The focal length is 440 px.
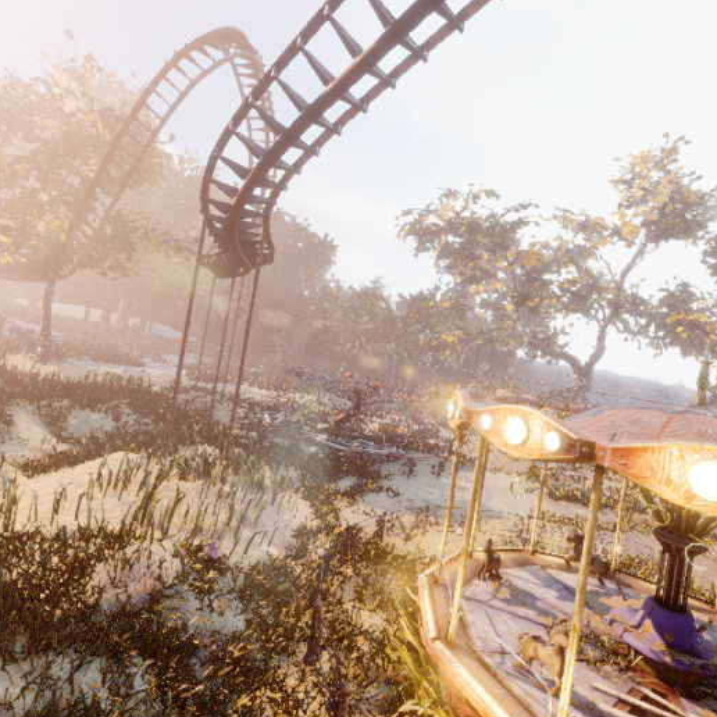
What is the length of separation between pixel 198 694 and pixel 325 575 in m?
4.10

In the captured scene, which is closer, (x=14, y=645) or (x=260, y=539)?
(x=14, y=645)

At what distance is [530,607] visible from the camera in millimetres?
9018

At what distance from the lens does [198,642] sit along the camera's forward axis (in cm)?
746

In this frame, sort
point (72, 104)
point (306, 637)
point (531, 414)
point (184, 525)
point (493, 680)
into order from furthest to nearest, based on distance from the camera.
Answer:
point (72, 104) > point (184, 525) > point (306, 637) > point (493, 680) > point (531, 414)

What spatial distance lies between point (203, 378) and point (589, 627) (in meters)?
38.1

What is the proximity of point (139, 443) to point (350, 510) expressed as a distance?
10427 mm

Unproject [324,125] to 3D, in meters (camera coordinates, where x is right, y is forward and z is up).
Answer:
(-0.91, 11.16, 5.98)

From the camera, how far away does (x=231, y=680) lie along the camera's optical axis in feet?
24.6

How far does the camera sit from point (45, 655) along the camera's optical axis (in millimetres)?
6221

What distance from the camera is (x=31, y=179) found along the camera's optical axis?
54055 mm

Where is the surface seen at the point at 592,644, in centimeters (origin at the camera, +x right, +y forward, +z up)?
(403, 822, -495)

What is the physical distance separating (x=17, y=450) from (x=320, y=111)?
14776 millimetres

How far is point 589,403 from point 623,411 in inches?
2054

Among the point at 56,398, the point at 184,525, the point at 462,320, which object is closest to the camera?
the point at 184,525

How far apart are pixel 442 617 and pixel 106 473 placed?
10.9 meters

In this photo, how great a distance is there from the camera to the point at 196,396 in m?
30.5

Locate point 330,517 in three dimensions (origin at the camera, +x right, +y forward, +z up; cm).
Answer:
(-97, 1441, -508)

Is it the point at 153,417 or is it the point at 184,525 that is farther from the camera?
the point at 153,417

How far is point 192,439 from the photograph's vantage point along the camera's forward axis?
70.7 feet

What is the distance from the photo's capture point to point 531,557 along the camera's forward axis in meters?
11.3

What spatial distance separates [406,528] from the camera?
15589mm

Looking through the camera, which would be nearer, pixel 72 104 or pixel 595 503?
pixel 595 503
